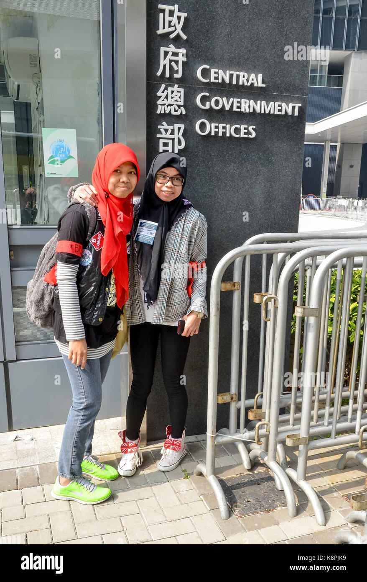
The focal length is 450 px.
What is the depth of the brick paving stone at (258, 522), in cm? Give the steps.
Edges: (239, 520), (277, 512)
Real span ≈ 22.7 cm
Span in pixels = √((277 − 239)² + (520 − 512)²) = 39 px
Depth = focal length × real span ÷ span in pixels = 450 × 22.7 ÷ 39 = 261.9 cm
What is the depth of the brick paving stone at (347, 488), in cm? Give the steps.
Edges: (333, 488), (366, 481)
Real span ≈ 22.7 cm
Span in pixels = √((366 − 333)² + (488 − 481)²) = 34 px
Depth = focal length × real span ÷ span in pixels = 450 × 22.7 ÷ 34 = 300.4 cm
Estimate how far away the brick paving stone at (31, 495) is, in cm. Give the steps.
Edges: (22, 498), (44, 494)
Real span ≈ 13.9 cm
Span in pixels = √((44 − 22)² + (498 − 494)²) = 22 px
Depth = focal length × real span ÷ span in pixels = 450 × 13.9 ÷ 22 = 284.3 cm
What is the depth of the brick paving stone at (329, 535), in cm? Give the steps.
Edges: (313, 534), (350, 531)
Real span ≈ 21.0 cm
Span in pixels = √((350 − 313)² + (534 − 531)²) = 37 px
Depth = focal length × real span ÷ span in pixels = 450 × 21.0 ÷ 37 = 255.4 cm
